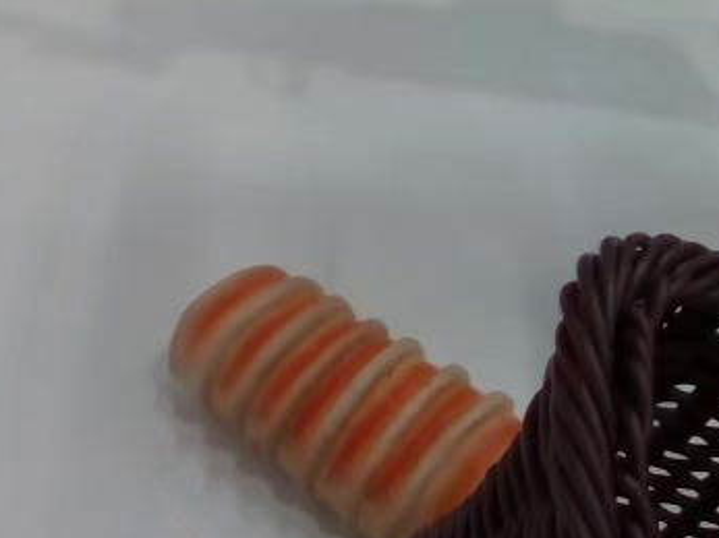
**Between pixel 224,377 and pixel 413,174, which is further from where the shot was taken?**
pixel 413,174

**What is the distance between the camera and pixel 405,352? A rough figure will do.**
around 437 mm

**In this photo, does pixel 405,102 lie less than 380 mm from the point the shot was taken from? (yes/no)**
no

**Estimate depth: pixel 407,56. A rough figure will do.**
around 625 mm

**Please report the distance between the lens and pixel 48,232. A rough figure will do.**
around 521 mm

